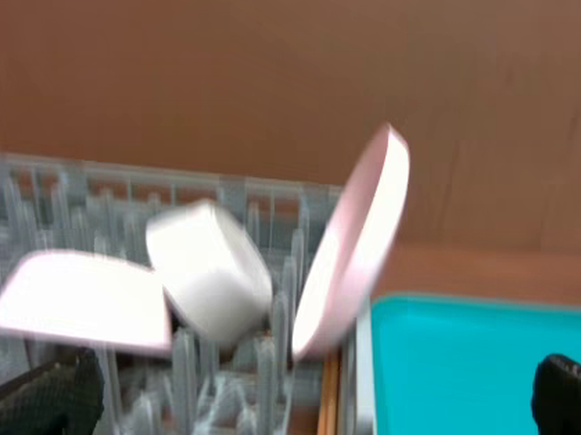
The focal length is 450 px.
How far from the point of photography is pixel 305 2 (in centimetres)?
51.9

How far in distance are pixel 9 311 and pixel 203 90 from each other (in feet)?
1.235

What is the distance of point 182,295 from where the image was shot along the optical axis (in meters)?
0.309

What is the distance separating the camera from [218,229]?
1.091ft

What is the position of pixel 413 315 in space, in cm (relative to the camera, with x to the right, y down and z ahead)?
(12.8, 10.1, 45.8)

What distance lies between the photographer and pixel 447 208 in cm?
60.7

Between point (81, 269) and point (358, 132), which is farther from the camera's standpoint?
point (358, 132)

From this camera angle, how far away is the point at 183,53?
0.557 meters

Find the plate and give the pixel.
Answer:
[352, 240]

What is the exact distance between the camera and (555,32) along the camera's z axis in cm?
50.8

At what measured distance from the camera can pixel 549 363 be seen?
8.8 centimetres

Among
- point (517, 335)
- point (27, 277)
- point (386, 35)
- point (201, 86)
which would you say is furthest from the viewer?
point (201, 86)

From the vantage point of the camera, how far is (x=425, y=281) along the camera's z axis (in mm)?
529

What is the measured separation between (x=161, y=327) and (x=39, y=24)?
1.515 feet

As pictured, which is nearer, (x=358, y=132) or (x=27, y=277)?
(x=27, y=277)

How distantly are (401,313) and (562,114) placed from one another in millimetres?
336

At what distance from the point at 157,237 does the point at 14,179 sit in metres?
0.316

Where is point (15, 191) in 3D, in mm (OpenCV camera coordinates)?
(-306, -29, 520)
